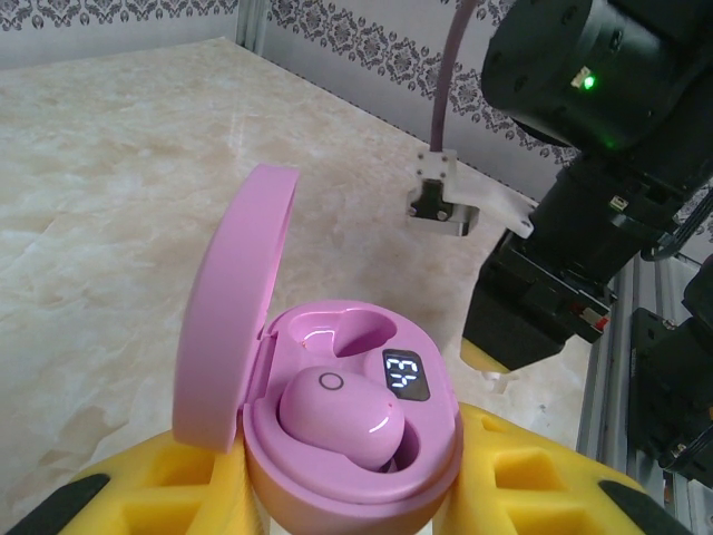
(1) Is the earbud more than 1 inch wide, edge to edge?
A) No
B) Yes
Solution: A
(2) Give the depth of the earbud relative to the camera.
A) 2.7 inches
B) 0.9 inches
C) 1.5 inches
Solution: A
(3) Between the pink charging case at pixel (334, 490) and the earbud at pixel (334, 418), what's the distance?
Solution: 0.4 inches
